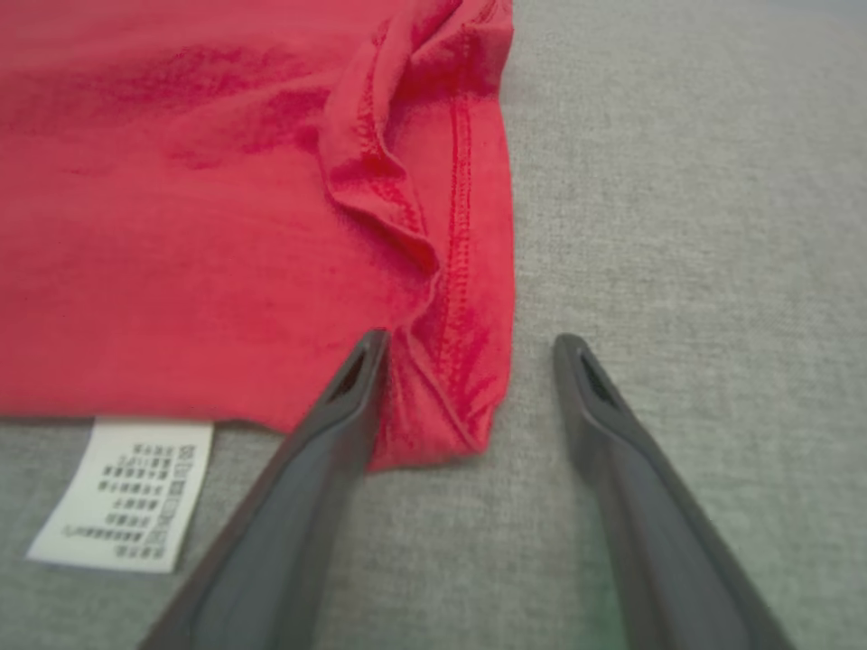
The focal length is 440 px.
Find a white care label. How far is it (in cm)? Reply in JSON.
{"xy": [122, 492], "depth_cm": 8.2}
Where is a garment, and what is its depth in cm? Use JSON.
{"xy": [125, 225], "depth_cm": 11.4}
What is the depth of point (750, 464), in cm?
8.8
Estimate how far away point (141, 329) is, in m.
0.10
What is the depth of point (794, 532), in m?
0.08
